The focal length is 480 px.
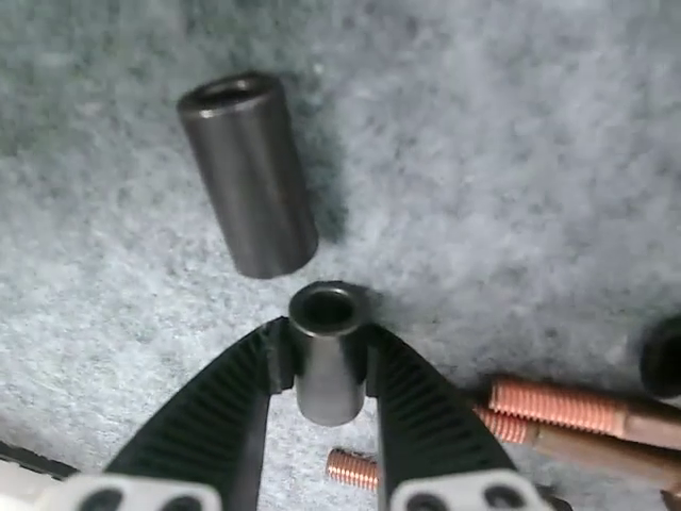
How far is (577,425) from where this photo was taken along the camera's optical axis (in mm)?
113

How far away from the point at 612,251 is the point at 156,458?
0.091m

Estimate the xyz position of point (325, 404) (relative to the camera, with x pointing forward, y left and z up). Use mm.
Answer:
(114, 6, -35)

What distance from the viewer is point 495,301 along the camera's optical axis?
0.349 feet

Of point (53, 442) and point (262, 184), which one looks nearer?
point (262, 184)

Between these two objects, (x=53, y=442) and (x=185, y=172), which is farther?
(x=53, y=442)

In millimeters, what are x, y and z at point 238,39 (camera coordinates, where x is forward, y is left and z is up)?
(82, 19, 37)

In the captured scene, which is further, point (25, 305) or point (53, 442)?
point (53, 442)

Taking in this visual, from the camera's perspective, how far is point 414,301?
11.1 cm

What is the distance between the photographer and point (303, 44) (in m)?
0.081

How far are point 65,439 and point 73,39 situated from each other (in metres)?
0.165

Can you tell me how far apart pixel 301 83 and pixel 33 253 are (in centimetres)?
9.0

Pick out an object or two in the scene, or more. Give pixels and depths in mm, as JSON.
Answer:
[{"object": "loose black sleeve", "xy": [247, 176], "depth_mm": 80}, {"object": "short dark grey metal sleeve", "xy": [327, 373], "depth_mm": 106}]

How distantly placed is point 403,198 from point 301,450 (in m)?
0.105

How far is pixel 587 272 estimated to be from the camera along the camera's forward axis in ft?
0.319

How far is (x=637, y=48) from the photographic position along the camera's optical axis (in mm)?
72

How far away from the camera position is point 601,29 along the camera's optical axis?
7.1 centimetres

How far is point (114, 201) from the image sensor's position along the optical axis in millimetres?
110
